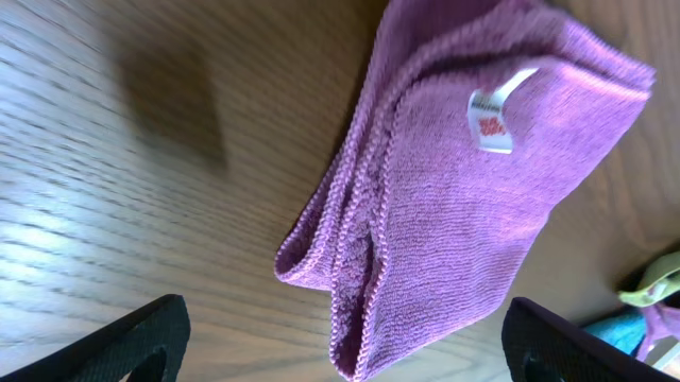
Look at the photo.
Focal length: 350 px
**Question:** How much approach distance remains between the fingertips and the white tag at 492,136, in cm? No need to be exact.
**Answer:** 8 centimeters

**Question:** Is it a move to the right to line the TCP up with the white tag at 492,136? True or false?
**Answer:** True

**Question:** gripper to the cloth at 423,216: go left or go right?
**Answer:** Right

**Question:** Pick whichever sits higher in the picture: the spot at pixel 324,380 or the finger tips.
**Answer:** The finger tips

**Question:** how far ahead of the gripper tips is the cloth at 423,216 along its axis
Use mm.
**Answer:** 62 millimeters

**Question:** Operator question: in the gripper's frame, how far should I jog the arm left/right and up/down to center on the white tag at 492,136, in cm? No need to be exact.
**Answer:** Right: 7 centimeters; up: 3 centimeters

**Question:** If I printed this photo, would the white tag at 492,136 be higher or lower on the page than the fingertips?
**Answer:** Higher

